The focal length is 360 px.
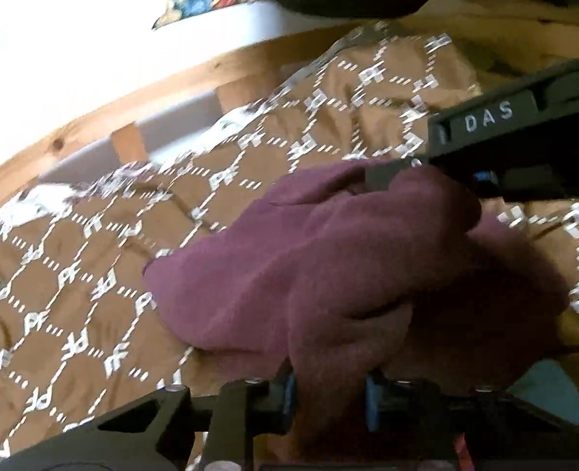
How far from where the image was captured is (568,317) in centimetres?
18.1

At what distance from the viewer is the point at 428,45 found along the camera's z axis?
0.414m

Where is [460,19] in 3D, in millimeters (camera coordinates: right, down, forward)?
(274, -380, 493)

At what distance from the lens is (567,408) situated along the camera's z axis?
0.442 ft

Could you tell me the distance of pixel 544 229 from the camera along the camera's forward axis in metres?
0.238

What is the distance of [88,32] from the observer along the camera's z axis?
0.489 metres

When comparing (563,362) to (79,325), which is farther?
(79,325)

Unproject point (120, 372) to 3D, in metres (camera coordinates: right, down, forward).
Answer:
(-0.151, 0.114, 0.278)

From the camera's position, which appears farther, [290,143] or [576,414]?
[290,143]

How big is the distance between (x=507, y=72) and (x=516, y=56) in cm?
5.1

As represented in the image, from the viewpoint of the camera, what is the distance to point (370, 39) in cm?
50.3

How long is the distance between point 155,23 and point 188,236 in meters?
0.431

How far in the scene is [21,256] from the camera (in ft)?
1.270

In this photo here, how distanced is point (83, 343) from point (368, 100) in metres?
0.417

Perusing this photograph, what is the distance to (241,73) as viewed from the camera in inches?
22.83

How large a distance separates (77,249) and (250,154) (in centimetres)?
25.2

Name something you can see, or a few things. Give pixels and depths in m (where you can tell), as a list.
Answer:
- bed cover (58,283): 0.379 m
- maroon cloth (326,258)

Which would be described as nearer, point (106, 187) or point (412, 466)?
point (412, 466)
